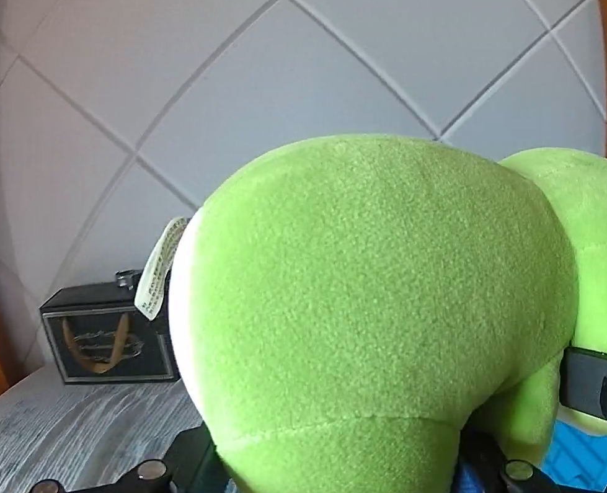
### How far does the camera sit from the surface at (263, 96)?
67.8 cm

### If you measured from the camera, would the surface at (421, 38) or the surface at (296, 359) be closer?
the surface at (296, 359)

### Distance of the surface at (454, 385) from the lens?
7.3 cm

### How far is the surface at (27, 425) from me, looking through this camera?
53.1 cm

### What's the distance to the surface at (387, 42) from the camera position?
66.2 cm

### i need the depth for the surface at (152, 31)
62.3 cm

